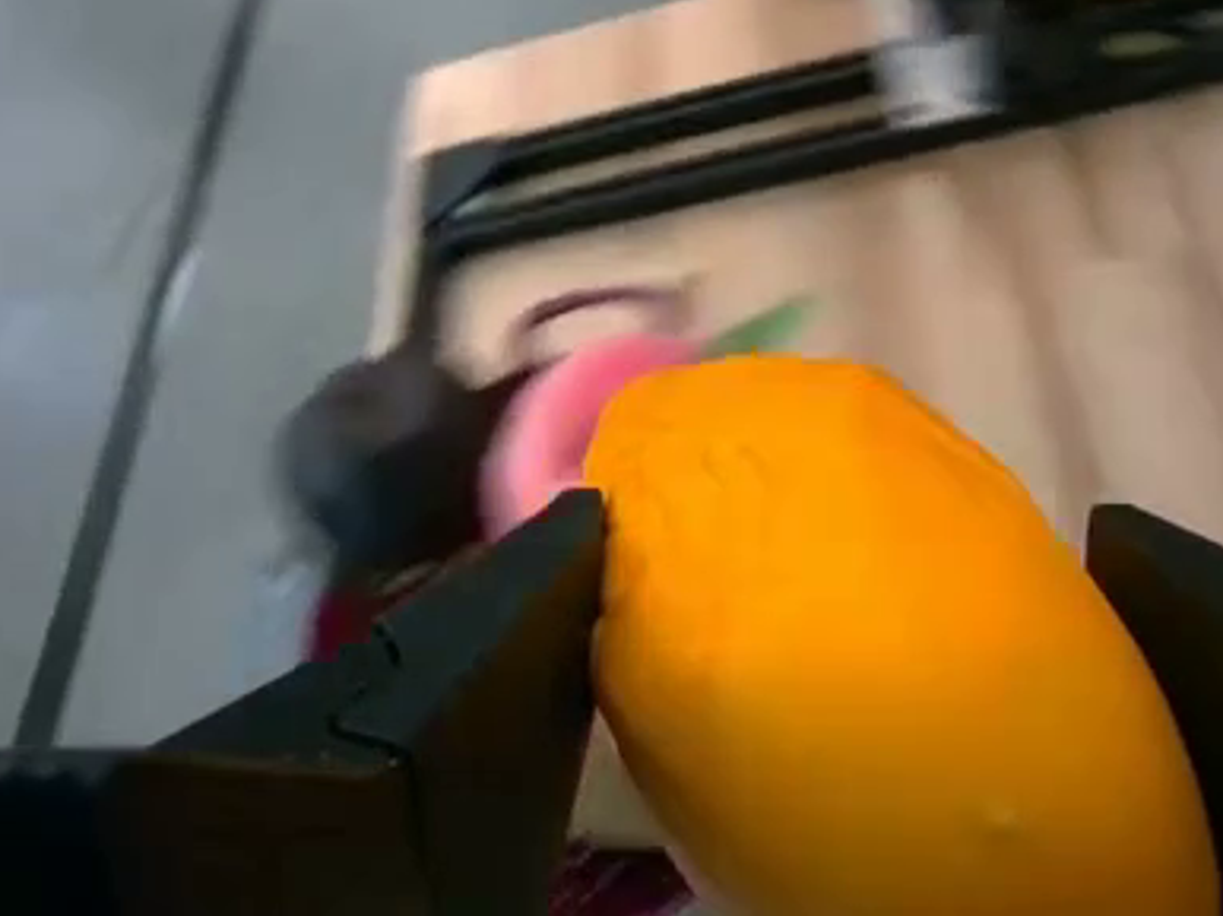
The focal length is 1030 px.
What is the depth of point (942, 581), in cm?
7.6
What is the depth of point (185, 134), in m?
2.192
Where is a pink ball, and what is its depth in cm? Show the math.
Pixel: (556, 416)
Endpoints: (481, 511), (645, 334)
Apparent size = √((645 - 481)² + (511 - 334)²) = 241 px
Actual size ≈ 5.9 cm
Depth = focal length · actual size / apparent size = 1030 · 5.9 / 241 = 25.2 cm
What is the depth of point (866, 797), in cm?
6.9
